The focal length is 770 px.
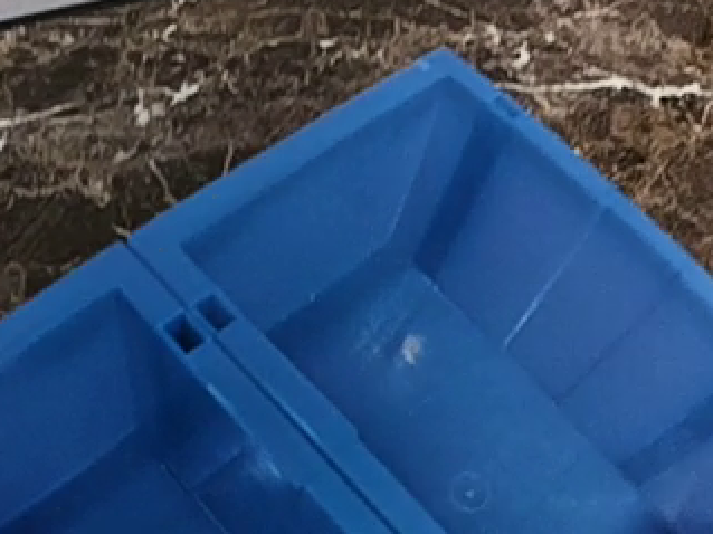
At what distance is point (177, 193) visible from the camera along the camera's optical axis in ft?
1.211

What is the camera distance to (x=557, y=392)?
1.105 feet

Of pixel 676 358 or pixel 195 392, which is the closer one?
pixel 195 392

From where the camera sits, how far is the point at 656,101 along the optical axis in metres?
0.490

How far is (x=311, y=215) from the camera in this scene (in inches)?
11.04

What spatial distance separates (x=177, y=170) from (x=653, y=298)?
0.233 metres

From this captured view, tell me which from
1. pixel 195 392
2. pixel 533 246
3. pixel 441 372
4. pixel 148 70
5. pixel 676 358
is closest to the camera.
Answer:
pixel 195 392

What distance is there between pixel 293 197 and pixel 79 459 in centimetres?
12.8

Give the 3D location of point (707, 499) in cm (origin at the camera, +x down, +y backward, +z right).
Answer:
(9.3, -29.6, 15.3)

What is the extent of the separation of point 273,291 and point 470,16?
0.934ft

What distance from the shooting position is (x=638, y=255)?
0.875 ft

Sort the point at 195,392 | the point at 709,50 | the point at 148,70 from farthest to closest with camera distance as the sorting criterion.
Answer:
the point at 709,50 > the point at 148,70 > the point at 195,392

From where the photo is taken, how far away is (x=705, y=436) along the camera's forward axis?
0.925 ft

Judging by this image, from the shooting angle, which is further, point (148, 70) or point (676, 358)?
point (148, 70)

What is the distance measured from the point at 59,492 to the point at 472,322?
0.651ft

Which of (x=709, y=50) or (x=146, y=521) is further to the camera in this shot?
(x=709, y=50)

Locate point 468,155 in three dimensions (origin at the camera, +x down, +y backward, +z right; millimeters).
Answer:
(-44, -303, 45)

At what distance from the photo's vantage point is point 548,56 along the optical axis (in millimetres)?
489

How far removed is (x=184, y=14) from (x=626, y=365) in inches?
12.70

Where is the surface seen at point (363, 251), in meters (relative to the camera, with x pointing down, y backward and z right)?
(-0.007, -0.354, 0.003)

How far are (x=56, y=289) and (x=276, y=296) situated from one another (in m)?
0.118

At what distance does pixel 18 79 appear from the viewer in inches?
15.56

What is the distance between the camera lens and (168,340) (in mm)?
204
